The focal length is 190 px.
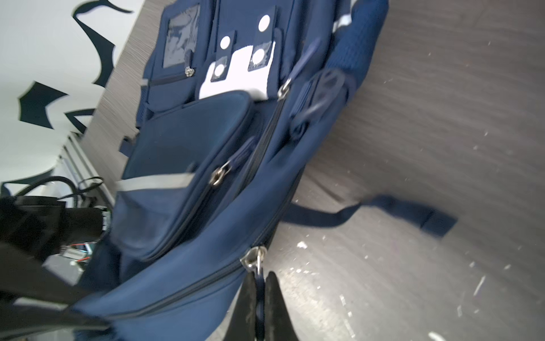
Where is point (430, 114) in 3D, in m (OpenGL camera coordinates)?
(0.166, 0.052, -0.190)

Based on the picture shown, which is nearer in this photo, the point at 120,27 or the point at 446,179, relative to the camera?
the point at 446,179

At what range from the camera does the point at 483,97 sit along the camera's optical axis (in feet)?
0.574

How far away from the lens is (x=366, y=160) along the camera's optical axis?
210 millimetres

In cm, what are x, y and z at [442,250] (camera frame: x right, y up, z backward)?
(16.3, -6.8, -17.4)

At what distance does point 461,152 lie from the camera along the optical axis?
177mm

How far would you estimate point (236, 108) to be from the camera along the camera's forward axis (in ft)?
0.549

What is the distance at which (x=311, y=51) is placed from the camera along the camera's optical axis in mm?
169

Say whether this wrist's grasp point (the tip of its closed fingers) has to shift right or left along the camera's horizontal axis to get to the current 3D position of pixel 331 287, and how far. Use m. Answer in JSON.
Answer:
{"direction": "right", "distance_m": 0.075}

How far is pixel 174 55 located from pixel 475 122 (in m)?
0.365

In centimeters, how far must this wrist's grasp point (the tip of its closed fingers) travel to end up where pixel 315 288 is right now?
15.5

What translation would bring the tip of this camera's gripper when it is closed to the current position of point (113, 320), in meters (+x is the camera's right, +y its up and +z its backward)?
(-0.102, -0.045, -0.036)

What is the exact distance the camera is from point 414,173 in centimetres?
19.0

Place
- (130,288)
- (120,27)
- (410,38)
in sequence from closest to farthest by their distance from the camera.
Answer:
(130,288), (410,38), (120,27)

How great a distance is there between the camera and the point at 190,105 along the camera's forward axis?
21.6 centimetres

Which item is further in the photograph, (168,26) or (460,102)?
(168,26)

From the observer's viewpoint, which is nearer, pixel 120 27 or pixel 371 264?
pixel 371 264

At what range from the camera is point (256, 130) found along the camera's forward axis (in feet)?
0.561

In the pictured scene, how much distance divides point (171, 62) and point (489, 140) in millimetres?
379

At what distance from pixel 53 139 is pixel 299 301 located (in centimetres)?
70.7

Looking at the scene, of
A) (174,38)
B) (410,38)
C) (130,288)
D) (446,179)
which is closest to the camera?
(130,288)

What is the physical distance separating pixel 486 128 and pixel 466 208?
7.0cm

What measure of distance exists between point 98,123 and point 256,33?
1.657 ft

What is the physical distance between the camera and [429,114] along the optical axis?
0.191m

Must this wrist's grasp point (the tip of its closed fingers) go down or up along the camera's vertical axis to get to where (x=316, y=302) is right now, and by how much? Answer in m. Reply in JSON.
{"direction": "down", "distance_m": 0.088}

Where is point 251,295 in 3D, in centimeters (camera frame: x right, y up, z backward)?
(-0.5, -4.6, -7.6)

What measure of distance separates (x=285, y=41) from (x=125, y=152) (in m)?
0.405
